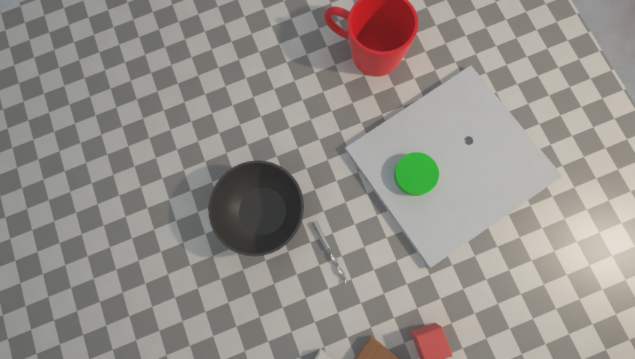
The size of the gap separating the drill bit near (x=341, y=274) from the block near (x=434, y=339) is 0.088 metres.
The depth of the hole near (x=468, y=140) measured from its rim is 0.008 metres.
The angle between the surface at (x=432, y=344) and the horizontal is 0°.
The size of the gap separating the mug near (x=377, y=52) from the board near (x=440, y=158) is 0.050 metres.
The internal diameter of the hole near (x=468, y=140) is 0.011 metres.
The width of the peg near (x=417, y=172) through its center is 0.050 metres.
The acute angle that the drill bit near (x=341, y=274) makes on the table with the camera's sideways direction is 62°.
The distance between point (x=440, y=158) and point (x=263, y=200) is 0.221 metres.
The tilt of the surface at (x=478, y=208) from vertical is 90°.
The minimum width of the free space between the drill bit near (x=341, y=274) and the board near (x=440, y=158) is 0.079 metres.
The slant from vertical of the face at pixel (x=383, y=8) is 6°.
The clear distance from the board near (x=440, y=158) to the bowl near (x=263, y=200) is 0.078 metres.
